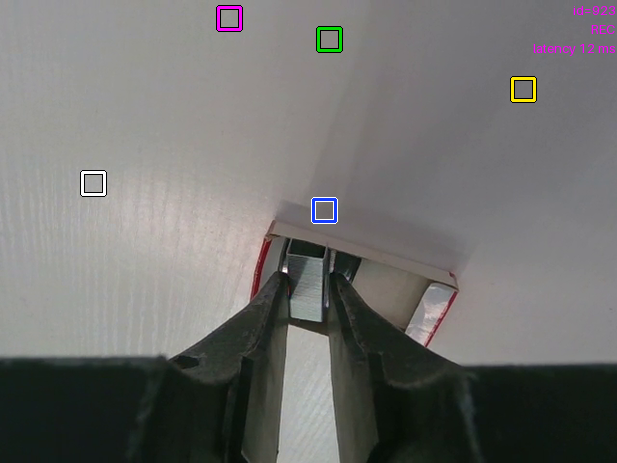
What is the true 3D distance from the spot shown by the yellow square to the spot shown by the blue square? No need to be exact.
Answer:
Approx. 7 cm.
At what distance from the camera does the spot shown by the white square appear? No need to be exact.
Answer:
Approx. 15 cm.
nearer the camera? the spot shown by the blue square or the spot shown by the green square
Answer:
The spot shown by the green square.
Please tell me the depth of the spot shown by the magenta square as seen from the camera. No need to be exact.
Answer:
Approx. 12 cm.
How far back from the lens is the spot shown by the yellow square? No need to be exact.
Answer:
Approx. 11 cm.
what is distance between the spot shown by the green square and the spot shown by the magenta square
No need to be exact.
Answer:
Approx. 3 cm.
